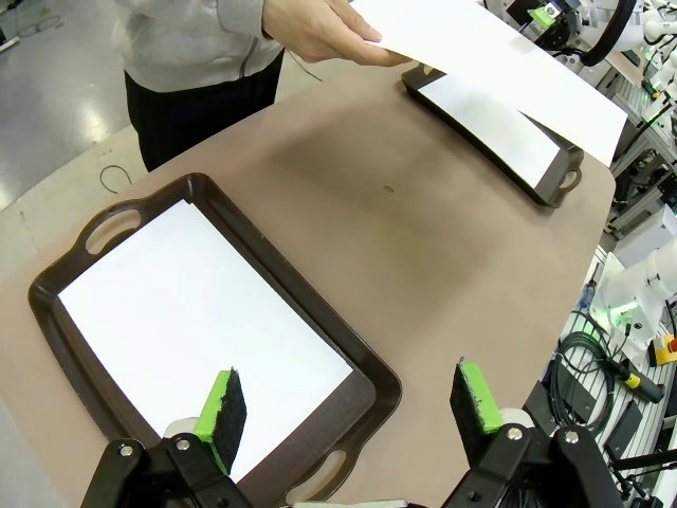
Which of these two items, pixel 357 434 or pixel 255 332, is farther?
pixel 255 332

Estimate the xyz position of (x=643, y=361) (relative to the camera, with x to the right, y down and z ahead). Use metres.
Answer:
(0.772, 0.262, 0.713)

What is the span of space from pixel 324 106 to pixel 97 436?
1.954 feet

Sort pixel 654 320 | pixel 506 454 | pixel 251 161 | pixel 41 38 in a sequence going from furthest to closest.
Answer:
pixel 41 38
pixel 654 320
pixel 251 161
pixel 506 454

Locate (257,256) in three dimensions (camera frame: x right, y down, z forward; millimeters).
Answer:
(-98, -1, 465)

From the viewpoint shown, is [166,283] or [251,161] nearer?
[166,283]

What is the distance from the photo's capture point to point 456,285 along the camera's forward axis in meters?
0.521

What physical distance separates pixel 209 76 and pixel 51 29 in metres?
2.695

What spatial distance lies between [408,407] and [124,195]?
464mm

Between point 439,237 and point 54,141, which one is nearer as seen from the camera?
point 439,237

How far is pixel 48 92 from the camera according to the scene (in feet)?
5.230

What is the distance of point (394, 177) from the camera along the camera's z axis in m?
0.584

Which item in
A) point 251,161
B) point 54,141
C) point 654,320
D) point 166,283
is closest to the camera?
point 166,283

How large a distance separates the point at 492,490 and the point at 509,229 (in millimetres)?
590

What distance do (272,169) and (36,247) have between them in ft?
4.305

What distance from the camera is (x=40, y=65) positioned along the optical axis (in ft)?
5.515

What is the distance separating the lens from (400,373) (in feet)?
1.464

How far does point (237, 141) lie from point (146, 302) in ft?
0.915

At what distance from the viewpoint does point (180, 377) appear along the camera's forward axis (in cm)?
38.1

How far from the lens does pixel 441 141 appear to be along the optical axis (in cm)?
65.3

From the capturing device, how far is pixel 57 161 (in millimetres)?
1420

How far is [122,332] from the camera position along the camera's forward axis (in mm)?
385

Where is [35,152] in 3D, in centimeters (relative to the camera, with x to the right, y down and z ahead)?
(-147.7, -51.1, 140.8)
